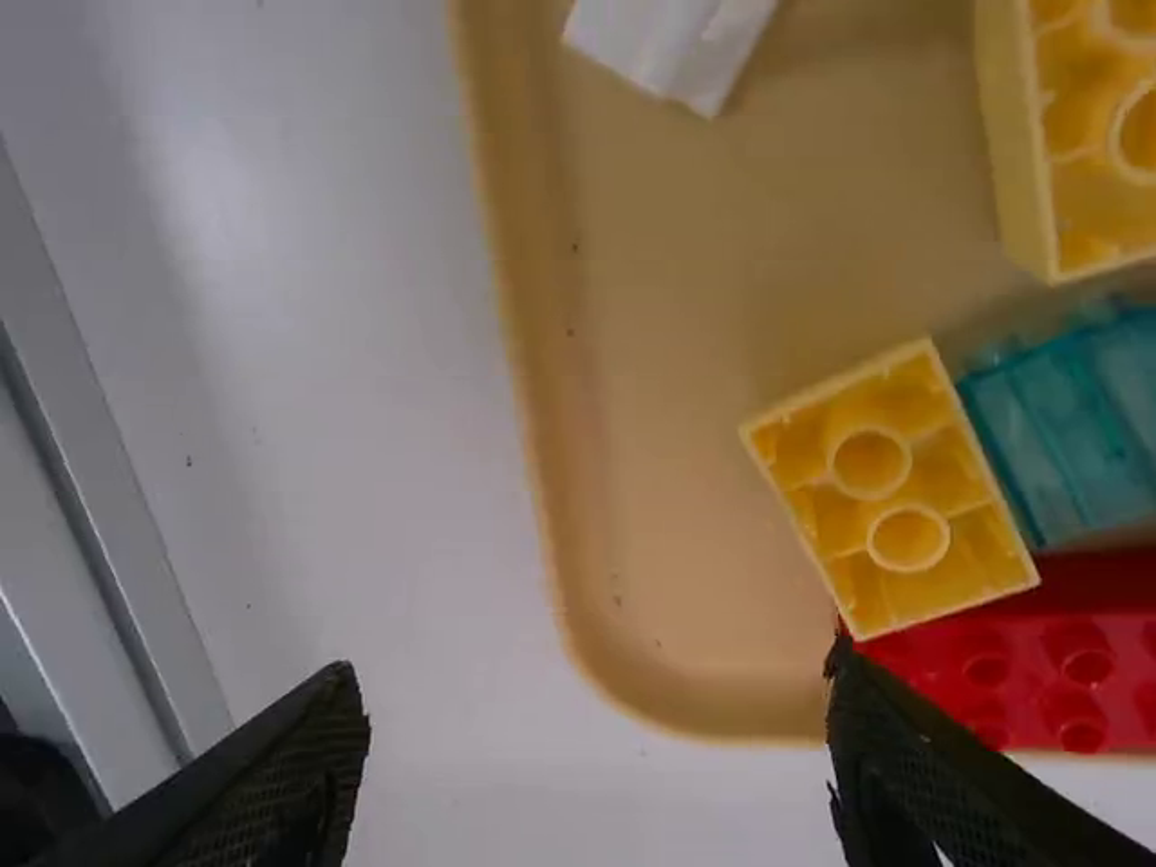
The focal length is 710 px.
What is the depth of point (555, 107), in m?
0.122
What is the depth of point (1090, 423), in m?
0.114
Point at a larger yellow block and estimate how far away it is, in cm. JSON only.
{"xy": [1084, 136], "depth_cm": 9.2}
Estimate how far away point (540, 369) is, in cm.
13.7
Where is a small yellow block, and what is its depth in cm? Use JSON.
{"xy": [889, 488], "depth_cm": 11.6}
